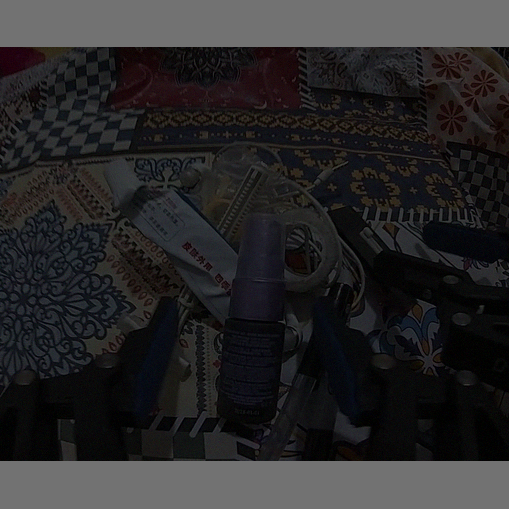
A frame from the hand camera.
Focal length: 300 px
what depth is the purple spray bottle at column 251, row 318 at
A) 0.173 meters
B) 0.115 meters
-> B
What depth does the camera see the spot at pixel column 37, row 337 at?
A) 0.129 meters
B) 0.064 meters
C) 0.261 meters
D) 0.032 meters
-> A
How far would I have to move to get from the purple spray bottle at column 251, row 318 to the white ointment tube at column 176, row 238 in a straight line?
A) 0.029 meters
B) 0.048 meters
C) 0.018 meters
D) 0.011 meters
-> B
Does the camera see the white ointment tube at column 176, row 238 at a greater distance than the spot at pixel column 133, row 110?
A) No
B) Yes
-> A
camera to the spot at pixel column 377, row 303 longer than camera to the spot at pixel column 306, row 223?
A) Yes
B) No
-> A
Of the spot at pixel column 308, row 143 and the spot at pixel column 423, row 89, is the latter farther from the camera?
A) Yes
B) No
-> A
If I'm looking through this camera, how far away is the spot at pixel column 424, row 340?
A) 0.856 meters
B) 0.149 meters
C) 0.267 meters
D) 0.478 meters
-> B
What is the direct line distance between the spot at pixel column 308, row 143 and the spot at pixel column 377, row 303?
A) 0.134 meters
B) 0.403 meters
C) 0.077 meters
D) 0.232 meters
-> A
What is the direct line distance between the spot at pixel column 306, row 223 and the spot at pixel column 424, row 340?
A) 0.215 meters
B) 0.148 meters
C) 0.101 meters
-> C
